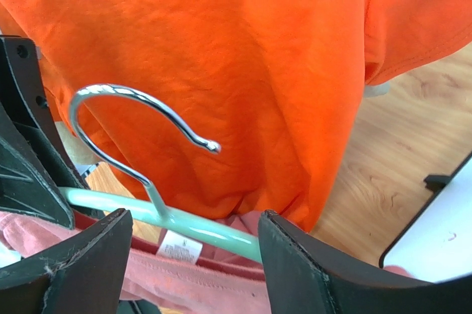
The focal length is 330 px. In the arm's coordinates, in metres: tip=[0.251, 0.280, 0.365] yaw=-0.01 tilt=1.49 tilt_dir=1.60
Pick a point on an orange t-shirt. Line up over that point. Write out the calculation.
Orange t-shirt: at (260, 67)
Going straight down, the gripper lands at: (206, 231)
Gap right in the picture ~ 0.035 m
Gap up in the picture ~ 0.153 m
Picture right, in the arm's axes = (cos(yaw), sin(yaw)) = (cos(-0.01), sin(-0.01)) = (1.000, -0.010)
Picture up, in the arm's axes = (-sin(yaw), cos(yaw)) = (0.010, 1.000)
Move = gap right * picture right + gap up * picture up = 0.035 * (1.000, -0.010) + 0.153 * (0.010, 1.000) = (0.037, 0.153) m
Target = tip + move = (0.251, 0.280) + (0.037, 0.153) = (0.288, 0.433) m
Length of the move = sqrt(0.037**2 + 0.153**2) = 0.157 m
Lined up before moving (within 0.02 m)? 0.157 >= 0.02, so no
